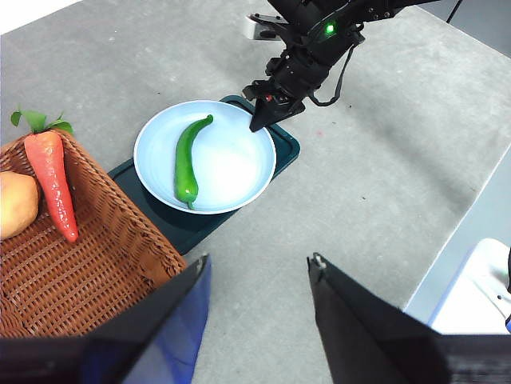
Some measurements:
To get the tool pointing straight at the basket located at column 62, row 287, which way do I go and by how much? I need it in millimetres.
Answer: Shift it 229mm to the left and 177mm down.
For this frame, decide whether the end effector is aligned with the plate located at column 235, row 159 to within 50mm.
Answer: no
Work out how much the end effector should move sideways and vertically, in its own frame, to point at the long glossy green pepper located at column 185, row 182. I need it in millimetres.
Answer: Go 104mm to the left and 88mm down.
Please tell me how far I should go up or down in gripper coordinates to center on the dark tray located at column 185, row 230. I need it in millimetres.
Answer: Shift 144mm down.
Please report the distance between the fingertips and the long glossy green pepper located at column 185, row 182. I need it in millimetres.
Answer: 379mm from the fingertips.
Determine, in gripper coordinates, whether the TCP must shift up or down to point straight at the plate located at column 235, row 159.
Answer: You'd move down.
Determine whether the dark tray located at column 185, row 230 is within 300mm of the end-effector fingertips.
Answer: no
